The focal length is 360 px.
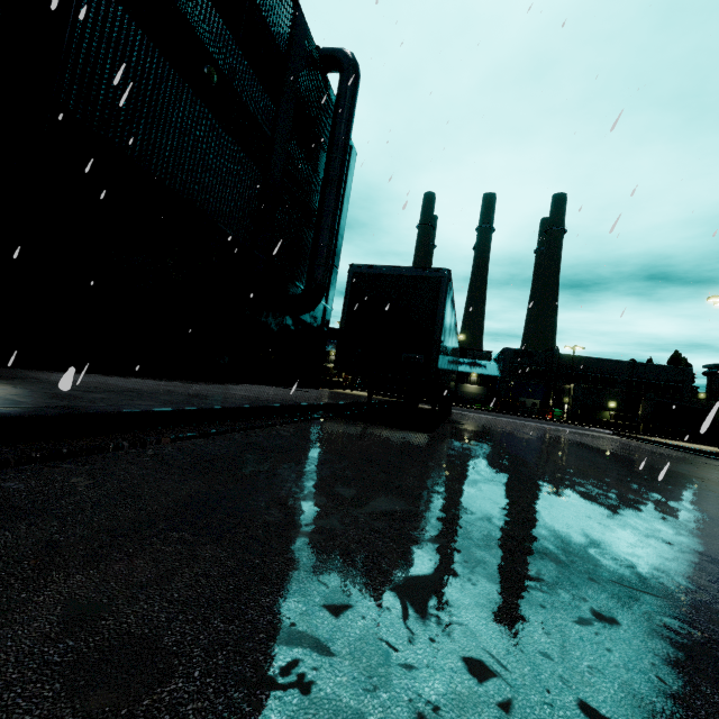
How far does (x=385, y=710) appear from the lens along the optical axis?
1026 mm

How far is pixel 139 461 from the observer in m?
3.01

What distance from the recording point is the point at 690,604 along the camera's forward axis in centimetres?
195

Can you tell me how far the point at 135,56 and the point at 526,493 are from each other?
459 inches

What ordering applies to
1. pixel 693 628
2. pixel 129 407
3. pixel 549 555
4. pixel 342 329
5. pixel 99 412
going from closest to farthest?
pixel 693 628 → pixel 549 555 → pixel 99 412 → pixel 129 407 → pixel 342 329

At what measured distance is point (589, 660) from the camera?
138 cm

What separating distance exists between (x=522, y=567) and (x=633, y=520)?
225cm

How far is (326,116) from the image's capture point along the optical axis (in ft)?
59.7

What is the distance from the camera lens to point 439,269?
893 centimetres

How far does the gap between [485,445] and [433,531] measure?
19.9 ft

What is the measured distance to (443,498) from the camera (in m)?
3.28

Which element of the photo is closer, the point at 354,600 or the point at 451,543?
the point at 354,600

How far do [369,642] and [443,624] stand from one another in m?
0.35

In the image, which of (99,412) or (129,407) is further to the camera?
(129,407)

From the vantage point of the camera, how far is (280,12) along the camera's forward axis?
13305 millimetres

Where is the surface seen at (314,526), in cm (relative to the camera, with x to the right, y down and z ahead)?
(-28, 103, 222)

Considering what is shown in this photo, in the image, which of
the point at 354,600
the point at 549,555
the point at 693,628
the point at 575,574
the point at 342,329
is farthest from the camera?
the point at 342,329

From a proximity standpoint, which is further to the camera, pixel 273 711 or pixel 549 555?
pixel 549 555

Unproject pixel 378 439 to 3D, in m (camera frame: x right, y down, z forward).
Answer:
(0.33, 1.41, 6.33)

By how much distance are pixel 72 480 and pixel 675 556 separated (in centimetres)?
431

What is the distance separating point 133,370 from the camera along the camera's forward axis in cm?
919

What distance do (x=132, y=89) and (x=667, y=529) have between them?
12.2 metres

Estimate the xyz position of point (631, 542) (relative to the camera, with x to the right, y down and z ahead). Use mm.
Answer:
(2161, 1448, 2852)
